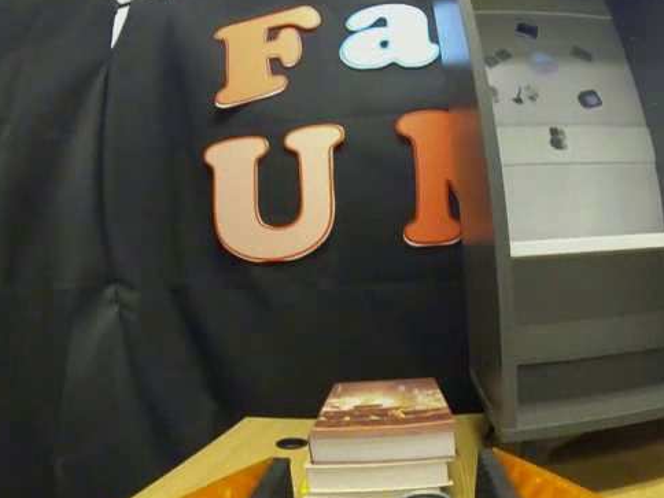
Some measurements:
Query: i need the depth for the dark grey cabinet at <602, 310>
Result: 58 cm
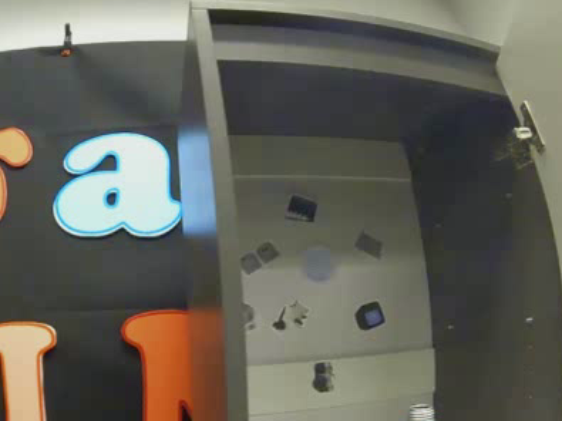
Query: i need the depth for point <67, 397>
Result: 58 cm
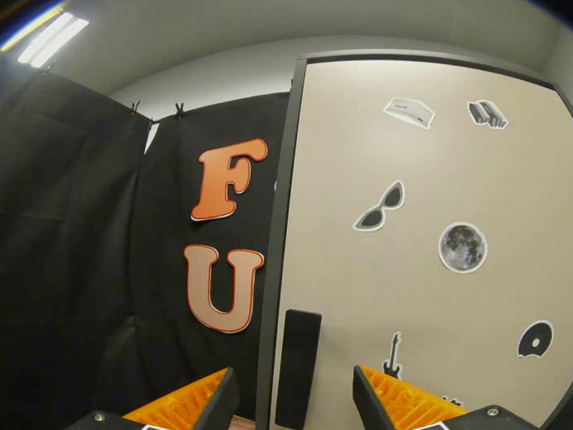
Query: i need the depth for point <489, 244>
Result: 19 cm
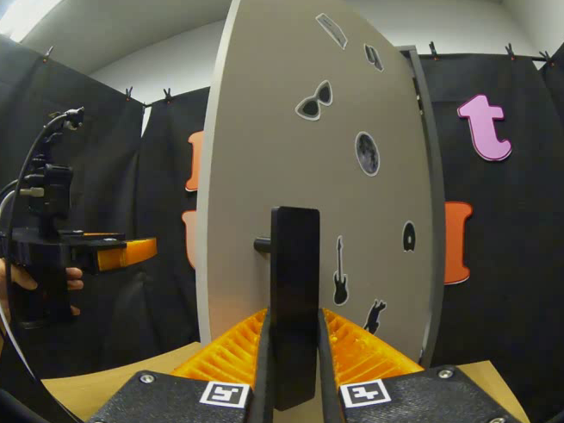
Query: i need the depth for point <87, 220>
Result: 72 cm
